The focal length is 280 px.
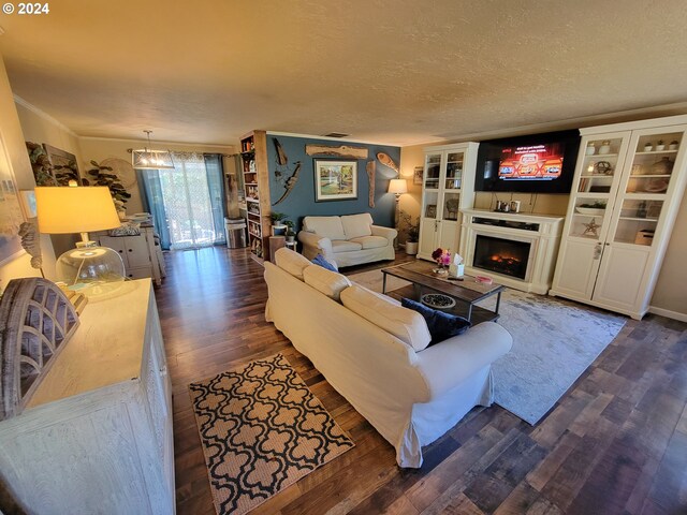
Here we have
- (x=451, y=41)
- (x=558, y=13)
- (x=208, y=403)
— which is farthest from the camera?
(x=208, y=403)

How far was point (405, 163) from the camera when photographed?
21.3 ft

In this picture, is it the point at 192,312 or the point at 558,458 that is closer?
the point at 558,458

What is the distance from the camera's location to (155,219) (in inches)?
237

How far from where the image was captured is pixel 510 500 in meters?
1.43

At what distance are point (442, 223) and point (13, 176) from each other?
5.20 m

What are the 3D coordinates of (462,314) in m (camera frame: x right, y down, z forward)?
(1.15, 0.56, 2.76)

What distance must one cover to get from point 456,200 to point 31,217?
518 cm

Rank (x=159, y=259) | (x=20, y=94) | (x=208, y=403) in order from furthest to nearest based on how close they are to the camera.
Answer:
(x=159, y=259) → (x=20, y=94) → (x=208, y=403)

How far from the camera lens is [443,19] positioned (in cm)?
143

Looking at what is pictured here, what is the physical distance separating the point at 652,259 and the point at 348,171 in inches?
183

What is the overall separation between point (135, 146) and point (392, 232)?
539 centimetres

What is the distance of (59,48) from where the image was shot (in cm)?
172

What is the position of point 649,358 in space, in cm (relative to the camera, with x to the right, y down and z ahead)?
(276, 91, 256)

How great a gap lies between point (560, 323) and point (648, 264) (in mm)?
1158

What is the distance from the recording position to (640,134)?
3018 millimetres

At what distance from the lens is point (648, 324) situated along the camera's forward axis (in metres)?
3.15

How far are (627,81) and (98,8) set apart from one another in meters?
3.52

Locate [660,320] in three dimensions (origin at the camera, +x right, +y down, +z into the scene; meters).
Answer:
(3.63, 0.72, 3.24)

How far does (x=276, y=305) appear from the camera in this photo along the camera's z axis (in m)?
2.94

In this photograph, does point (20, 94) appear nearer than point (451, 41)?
No

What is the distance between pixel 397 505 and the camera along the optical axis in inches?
55.4

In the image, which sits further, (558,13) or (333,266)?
(333,266)
